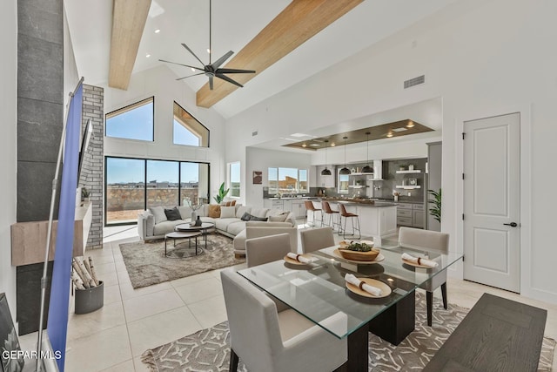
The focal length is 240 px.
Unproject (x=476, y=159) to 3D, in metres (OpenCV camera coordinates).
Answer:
(2.86, -0.38, 3.44)

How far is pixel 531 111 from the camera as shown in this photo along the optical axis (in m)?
2.96

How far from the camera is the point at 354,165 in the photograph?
9852 millimetres

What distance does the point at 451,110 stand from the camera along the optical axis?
11.9 ft

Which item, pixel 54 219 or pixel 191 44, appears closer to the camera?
pixel 54 219

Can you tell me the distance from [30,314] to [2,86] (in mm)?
2058

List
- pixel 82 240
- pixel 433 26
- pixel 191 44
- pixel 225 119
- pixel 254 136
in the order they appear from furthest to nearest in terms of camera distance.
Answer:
pixel 225 119 > pixel 254 136 > pixel 191 44 > pixel 433 26 > pixel 82 240

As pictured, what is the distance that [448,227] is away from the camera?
369cm

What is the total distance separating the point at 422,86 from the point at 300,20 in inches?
88.4

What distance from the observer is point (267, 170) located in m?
9.12

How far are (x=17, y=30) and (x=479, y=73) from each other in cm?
535

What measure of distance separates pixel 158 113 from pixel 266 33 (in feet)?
16.4

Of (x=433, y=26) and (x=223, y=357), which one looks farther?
(x=433, y=26)

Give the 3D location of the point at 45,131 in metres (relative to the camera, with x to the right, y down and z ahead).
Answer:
(-2.31, -0.53, 2.36)

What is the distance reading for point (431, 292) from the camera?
92.3 inches

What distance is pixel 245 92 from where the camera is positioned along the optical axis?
7383 millimetres

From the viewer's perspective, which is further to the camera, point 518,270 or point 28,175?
point 518,270

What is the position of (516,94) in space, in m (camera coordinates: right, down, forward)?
(3.07, -1.18, 3.07)

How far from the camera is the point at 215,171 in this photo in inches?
360

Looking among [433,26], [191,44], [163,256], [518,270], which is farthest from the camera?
[191,44]

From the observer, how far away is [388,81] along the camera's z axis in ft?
14.2

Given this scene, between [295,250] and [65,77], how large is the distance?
3.91 m

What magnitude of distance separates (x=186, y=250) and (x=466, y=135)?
5.44m
